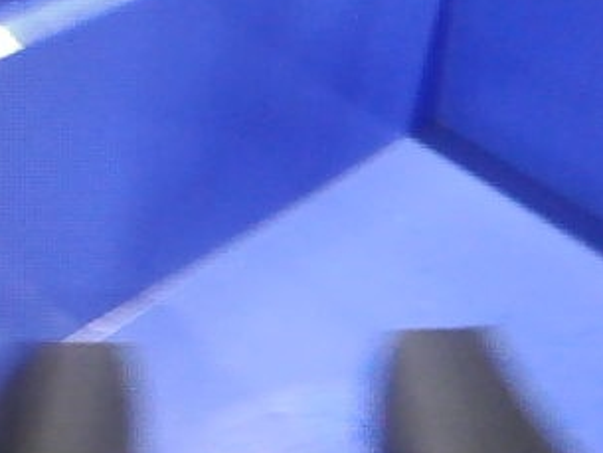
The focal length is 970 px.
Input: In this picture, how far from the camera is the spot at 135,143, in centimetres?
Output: 42.1 centimetres
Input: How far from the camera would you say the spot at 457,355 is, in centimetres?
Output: 10.3 centimetres
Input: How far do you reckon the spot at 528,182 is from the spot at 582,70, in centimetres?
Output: 8.1 centimetres
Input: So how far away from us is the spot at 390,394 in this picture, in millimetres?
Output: 99 millimetres
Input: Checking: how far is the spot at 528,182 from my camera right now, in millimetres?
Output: 552 millimetres
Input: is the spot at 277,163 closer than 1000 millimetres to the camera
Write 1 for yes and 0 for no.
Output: 1
